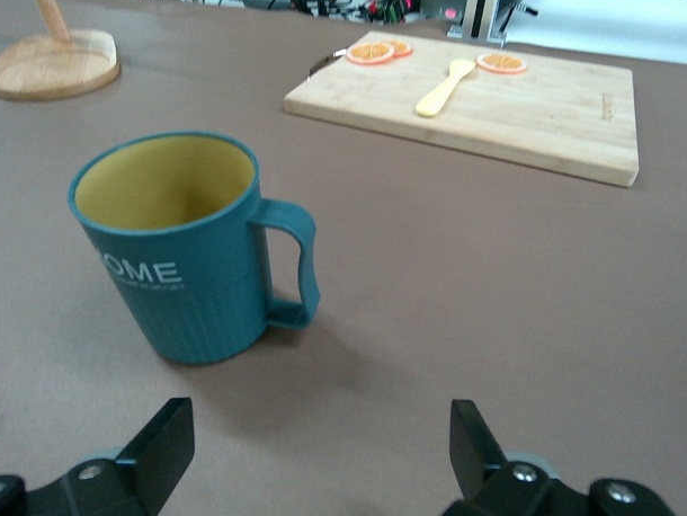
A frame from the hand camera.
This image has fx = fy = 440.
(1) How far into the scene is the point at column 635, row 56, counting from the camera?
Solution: 593 millimetres
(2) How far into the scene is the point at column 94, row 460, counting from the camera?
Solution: 113 millimetres
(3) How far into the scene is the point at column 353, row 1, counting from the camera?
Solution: 796 millimetres
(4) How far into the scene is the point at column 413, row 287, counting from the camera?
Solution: 279 millimetres
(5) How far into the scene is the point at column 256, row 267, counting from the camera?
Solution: 217 millimetres
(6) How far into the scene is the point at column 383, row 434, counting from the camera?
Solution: 210 millimetres
